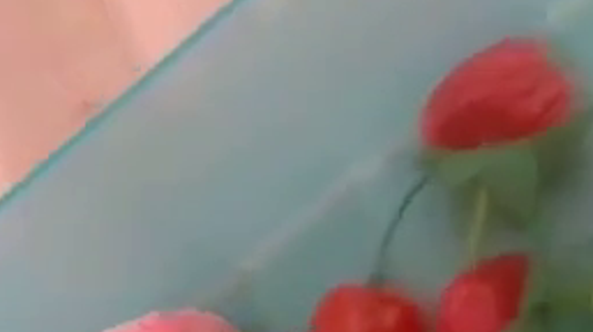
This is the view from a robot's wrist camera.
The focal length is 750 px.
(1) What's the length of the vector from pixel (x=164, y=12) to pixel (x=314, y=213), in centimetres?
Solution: 7.3 cm.
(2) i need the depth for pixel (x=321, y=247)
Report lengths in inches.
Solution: 7.1 in.
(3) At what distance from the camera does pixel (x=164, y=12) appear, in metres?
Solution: 0.218 m.
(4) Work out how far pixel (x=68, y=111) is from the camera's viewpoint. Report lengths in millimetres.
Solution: 222 mm.
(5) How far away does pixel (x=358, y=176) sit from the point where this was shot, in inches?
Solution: 7.2 in.
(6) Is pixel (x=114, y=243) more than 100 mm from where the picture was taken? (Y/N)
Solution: Y.
